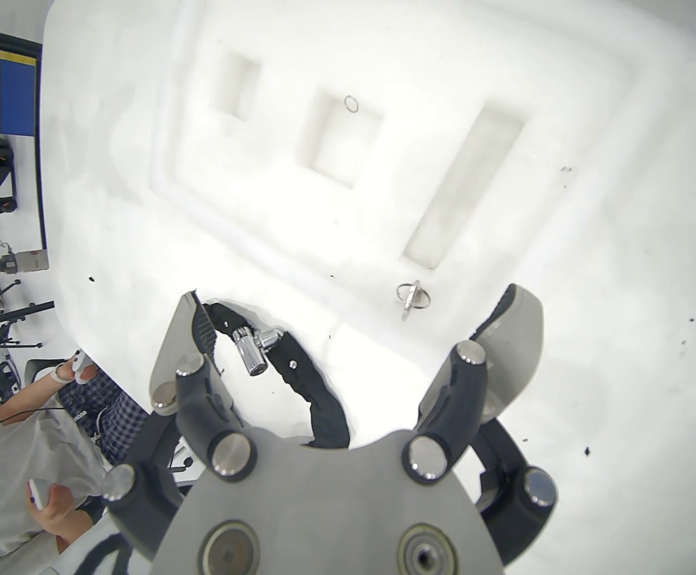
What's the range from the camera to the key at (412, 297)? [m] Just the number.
0.165
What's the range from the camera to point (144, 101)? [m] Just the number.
0.264
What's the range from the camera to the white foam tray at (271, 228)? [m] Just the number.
0.198
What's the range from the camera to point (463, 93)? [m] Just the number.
0.132
